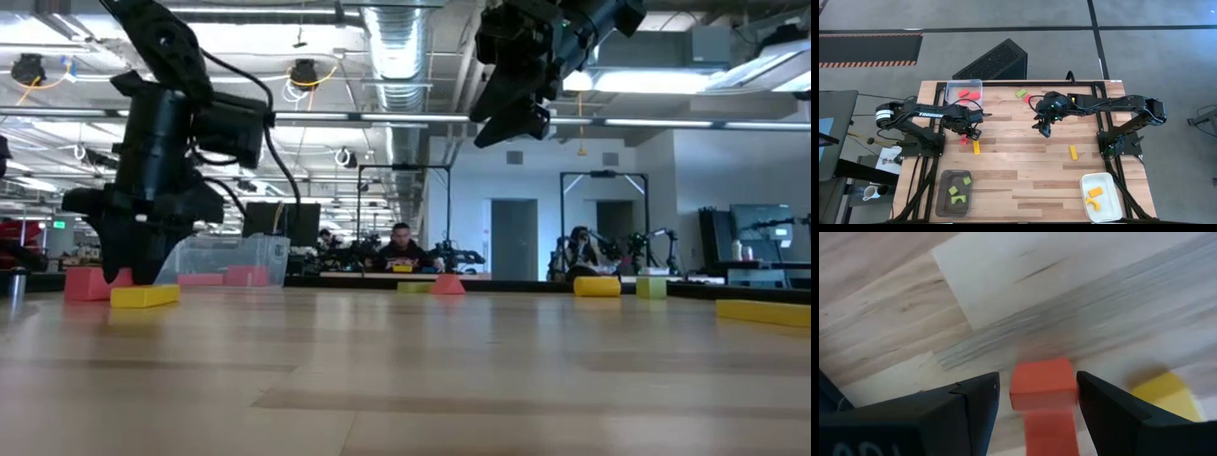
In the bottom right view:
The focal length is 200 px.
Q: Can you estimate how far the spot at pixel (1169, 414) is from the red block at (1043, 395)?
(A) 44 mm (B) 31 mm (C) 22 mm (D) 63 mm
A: (A)
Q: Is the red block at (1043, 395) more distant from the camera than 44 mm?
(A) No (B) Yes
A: (B)
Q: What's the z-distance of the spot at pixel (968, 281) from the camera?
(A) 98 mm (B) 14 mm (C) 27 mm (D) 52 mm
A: (A)
